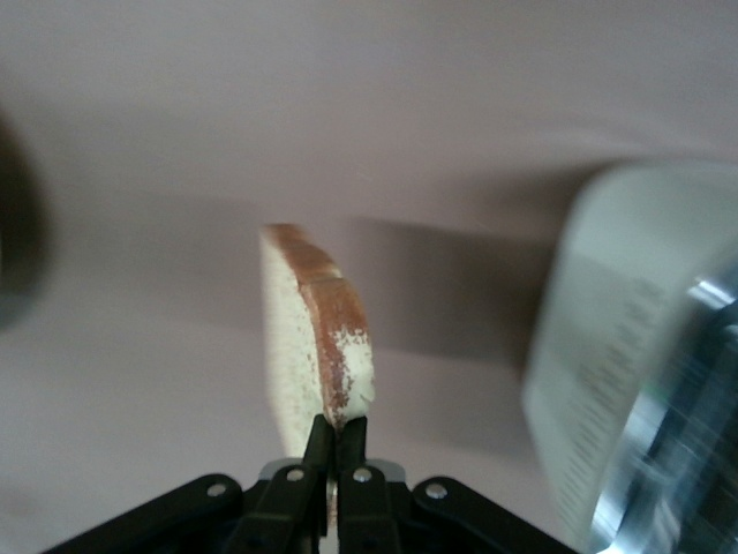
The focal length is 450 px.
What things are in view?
A slice of bread held in a black gripper, a pale appliance with a shiny metal part, a dark blurry object at the left edge, and a light surface.
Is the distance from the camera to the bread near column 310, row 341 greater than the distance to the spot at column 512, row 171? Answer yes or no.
no
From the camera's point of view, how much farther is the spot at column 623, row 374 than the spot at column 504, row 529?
11.8 cm
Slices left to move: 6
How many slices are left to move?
6 slices
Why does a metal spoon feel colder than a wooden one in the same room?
Metal conducts heat away from your hand faster than wood does.
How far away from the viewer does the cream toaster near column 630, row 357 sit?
20.7 cm
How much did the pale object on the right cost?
I can't tell from the photo.
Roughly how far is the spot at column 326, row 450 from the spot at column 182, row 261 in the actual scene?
30.7 cm
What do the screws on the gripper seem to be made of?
Metal
